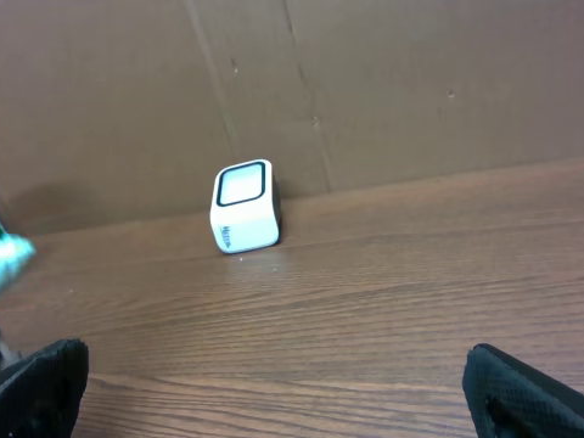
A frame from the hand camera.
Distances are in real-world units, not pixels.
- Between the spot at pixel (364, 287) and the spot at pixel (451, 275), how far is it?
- around 9 cm
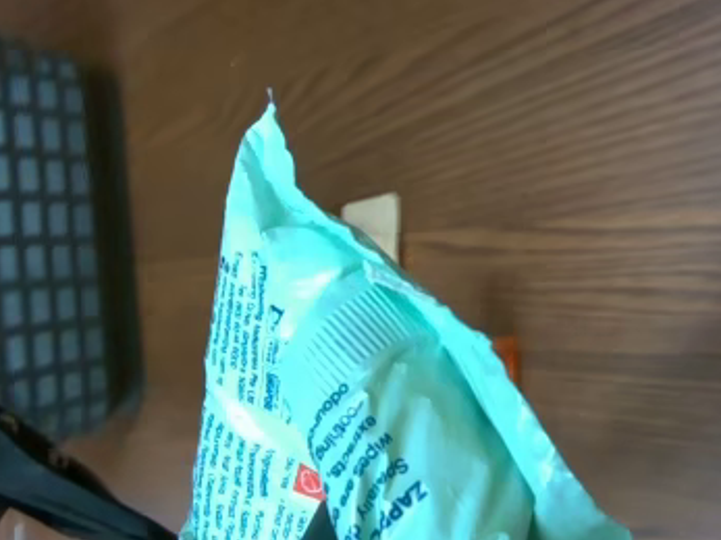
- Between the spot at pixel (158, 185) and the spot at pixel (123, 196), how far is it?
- around 5 cm
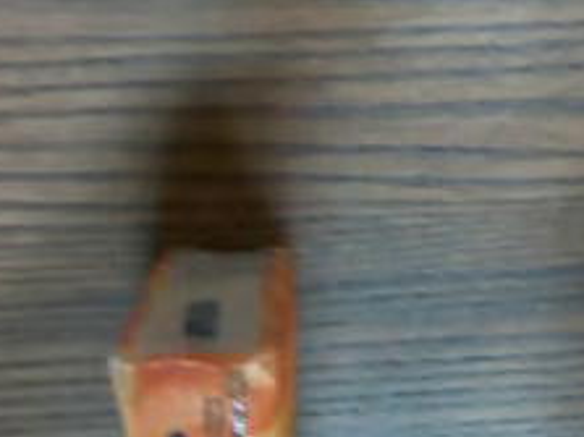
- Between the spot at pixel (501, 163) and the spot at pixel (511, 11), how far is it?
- around 3 cm
